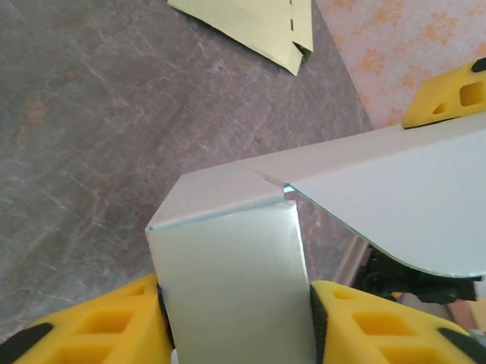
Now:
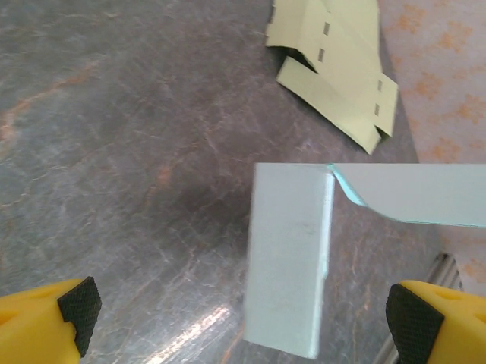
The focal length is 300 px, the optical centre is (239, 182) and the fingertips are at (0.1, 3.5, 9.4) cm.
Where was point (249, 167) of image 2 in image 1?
[151, 95]
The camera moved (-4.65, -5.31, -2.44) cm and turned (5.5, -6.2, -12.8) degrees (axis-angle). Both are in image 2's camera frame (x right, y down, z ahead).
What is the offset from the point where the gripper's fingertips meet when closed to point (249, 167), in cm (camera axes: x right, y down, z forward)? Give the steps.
Match in image 1: (151, 95)
Lens distortion: small
Corrected for the turn = (151, 95) rotated by (-5.5, 6.2, 12.8) degrees = (204, 114)
Shift in y = 114 - 167 = -53 px
Pixels from centre = 114 - 182 = -68 px
Depth = (focal length * move down - pixels from centre * move ahead) / shift = (300 * (-5.31) - (-68) * (-2.44)) / (-53) = (-1593 - 165.92) / (-53) = -1758.92 / (-53) = 33.2 cm
Right of the camera = (x - centre x) * depth / focal length = (249 - 239) * 33.2 / 300 = 1.1 cm
Down from the camera = (y - centre y) * depth / focal length = (167 - 182) * 33.2 / 300 = -1.7 cm
From the fingertips = (right, down, depth) - fingertips = (1.1, -1.7, 33.2) - (0.1, 3.5, 9.4) = (1.0, -5.2, 23.8) cm
Between the fingers? no
